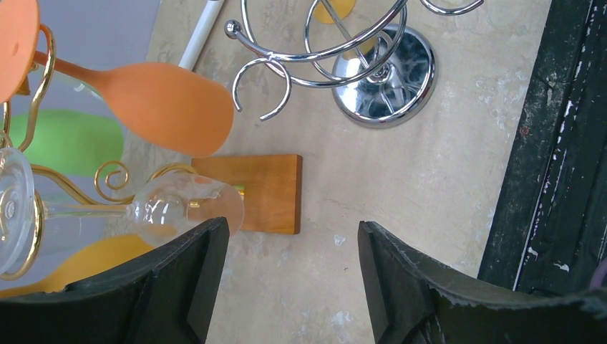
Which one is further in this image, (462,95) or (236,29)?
(462,95)

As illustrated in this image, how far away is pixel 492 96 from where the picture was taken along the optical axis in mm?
382

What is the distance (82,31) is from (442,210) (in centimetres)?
67.5

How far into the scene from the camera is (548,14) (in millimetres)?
369

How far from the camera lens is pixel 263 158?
48.8 cm

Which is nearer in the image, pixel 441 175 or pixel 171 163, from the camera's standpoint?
pixel 441 175

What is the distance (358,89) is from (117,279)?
1.333 ft

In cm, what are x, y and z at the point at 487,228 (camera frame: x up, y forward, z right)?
(-6.7, 37.1, 21.8)

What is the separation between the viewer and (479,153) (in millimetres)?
382

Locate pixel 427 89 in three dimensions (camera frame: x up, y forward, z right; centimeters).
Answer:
(10.9, 40.0, 15.7)

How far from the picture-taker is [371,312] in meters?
0.12

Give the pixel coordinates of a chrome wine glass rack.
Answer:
(371, 65)

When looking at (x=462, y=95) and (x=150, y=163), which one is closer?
(x=462, y=95)

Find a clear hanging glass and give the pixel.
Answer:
[182, 208]

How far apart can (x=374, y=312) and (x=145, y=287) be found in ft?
0.28

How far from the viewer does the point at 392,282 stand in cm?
9.5

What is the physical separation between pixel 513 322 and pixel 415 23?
1.533 ft

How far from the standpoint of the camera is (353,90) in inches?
17.43

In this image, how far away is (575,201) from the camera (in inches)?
13.26
